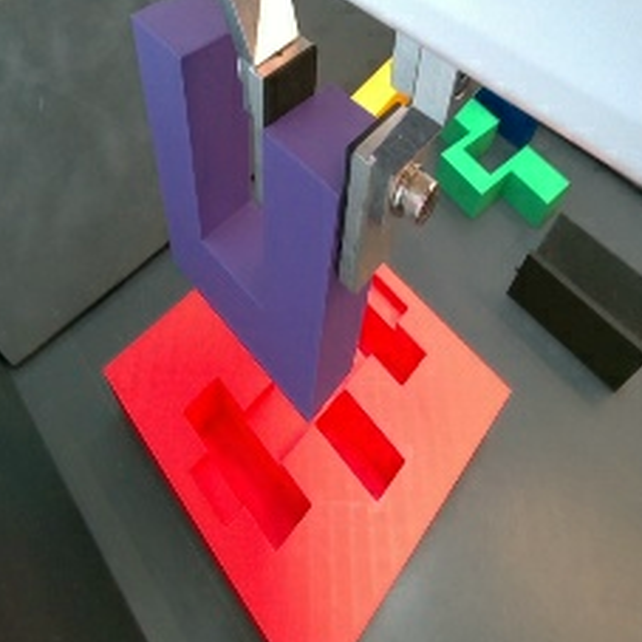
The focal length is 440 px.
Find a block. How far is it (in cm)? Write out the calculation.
Pixel: (626, 306)
Edges: (559, 337), (625, 263)
Apparent span = sqrt((625 - 559)^2 + (337 - 263)^2) = 99 px
True span ≈ 9.2 cm
Distance from the camera = focal length * true span / apparent span = 440 * 9.2 / 99 = 40.9 cm
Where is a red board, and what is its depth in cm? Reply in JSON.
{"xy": [312, 524], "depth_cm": 30.0}
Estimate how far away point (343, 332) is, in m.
0.177
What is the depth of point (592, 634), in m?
0.325
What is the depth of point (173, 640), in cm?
31.0
